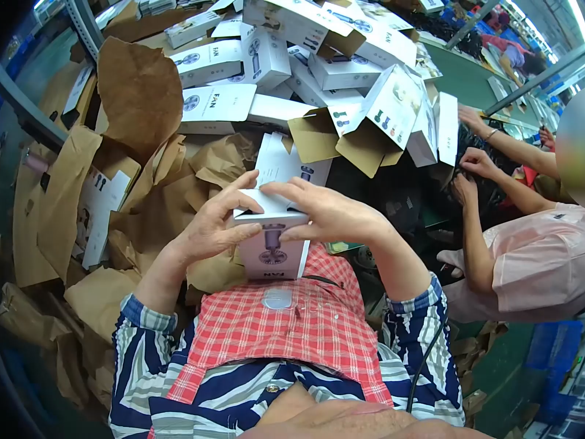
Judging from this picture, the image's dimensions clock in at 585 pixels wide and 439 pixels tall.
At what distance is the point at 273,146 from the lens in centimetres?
46.9

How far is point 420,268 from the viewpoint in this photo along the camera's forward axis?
27.8 cm

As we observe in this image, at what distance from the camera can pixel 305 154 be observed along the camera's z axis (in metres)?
0.41

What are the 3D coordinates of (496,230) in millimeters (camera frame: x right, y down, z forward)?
(562, 33, 434)

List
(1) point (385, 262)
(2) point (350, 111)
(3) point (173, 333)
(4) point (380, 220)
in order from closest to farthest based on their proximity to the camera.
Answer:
(4) point (380, 220)
(1) point (385, 262)
(3) point (173, 333)
(2) point (350, 111)

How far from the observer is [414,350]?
0.723ft

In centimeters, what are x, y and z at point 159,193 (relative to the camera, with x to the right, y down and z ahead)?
(-28.3, -5.5, 41.8)

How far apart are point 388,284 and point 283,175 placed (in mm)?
302

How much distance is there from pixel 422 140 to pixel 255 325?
1.469 ft

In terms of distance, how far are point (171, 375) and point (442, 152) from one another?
0.61 metres

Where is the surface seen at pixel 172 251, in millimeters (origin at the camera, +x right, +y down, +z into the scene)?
(-159, 42, 267)

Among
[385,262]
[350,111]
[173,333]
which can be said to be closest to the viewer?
[385,262]

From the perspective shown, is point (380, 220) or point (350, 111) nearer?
point (380, 220)

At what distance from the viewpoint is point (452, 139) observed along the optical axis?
16.34 inches

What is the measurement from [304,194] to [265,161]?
8.67 inches

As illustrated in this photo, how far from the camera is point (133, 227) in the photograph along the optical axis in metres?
0.40

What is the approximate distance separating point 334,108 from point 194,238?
32.9 cm

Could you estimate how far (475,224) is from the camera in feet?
1.37

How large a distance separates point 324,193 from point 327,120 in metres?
0.23

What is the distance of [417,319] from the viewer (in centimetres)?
26.3

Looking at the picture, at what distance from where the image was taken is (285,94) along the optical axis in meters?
0.49

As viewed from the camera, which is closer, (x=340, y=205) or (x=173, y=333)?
(x=340, y=205)
